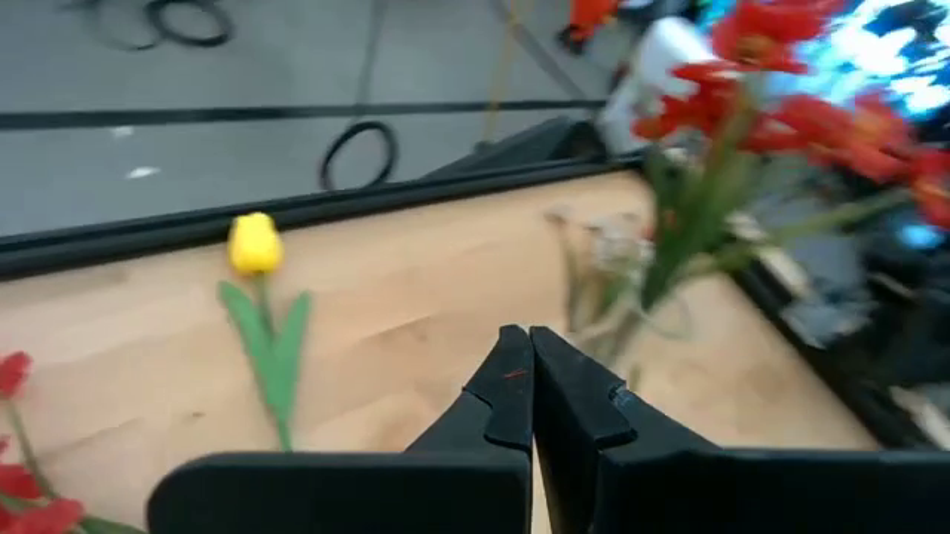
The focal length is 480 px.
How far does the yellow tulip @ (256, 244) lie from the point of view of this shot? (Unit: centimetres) It's about 34.8 centimetres away.
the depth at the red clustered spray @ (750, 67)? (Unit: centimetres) It's roughly 22.0 centimetres from the lens.
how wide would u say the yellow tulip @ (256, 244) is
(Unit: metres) Around 0.037 metres across.
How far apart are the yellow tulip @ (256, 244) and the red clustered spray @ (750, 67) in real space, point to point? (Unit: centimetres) My estimate is 32.3 centimetres.
